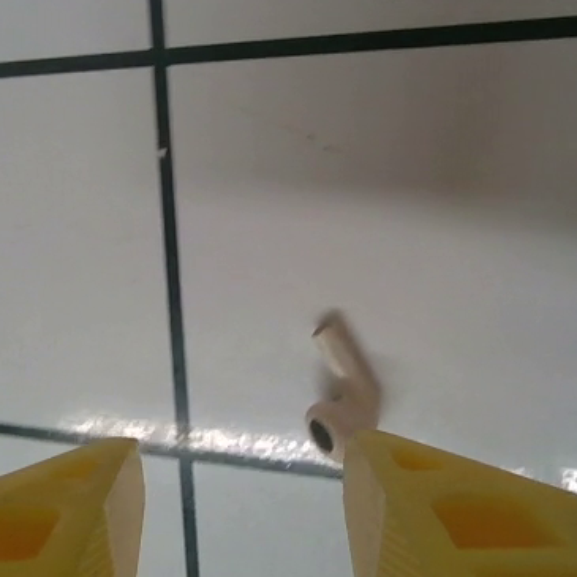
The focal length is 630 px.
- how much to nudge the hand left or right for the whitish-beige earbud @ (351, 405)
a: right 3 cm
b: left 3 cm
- a
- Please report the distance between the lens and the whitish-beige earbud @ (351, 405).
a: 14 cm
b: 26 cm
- a
